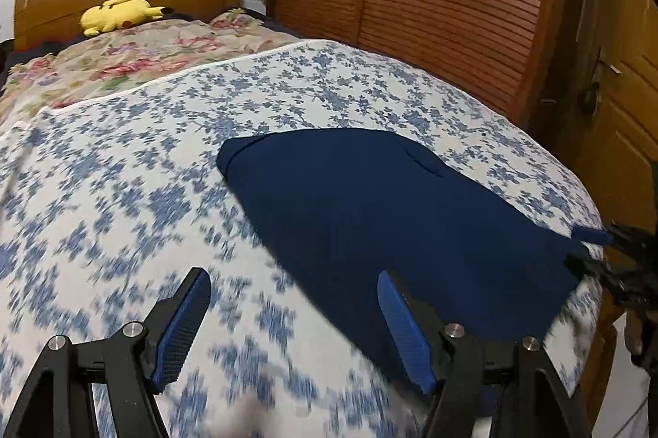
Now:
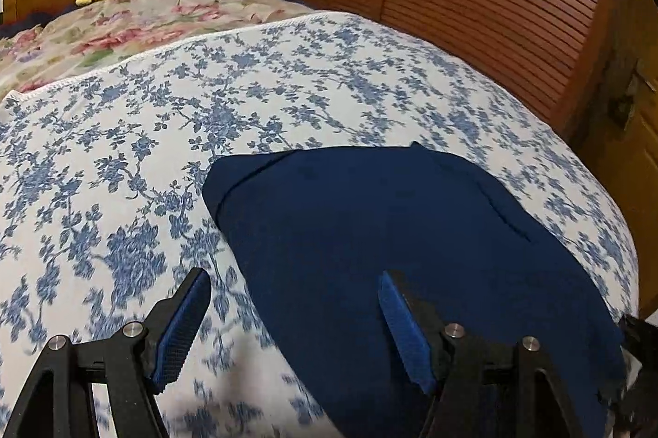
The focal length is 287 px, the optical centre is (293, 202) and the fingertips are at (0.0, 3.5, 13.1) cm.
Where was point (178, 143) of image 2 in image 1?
[195, 140]
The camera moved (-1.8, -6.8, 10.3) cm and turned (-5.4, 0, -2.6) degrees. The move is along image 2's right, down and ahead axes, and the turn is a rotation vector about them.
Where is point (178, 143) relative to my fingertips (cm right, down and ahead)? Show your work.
In image 1: (195, 140)
Lens distortion: small
Without the rotation = (195, 140) rotated by (5.4, 0, 2.6) degrees = (196, 106)
Shift in y = 106 − 143 = -37 px
Pixels from centre = 106 − 202 = -96 px
Depth = (focal length × move down − pixels from centre × move ahead) / shift = (287 × (-6.8) − (-96) × 10.3) / (-37) = (-1951.6 − (-988.8)) / (-37) = -962.8 / (-37) = 26.0 cm
Right of the camera ≈ -11.3 cm
Down from the camera ≈ -5.8 cm
Offset = (right, down, depth) − fingertips = (-11.3, -5.8, 26.0) − (0.0, 3.5, 13.1) = (-11.3, -9.3, 12.9) cm
Would the fingertips close on that exact spot? no
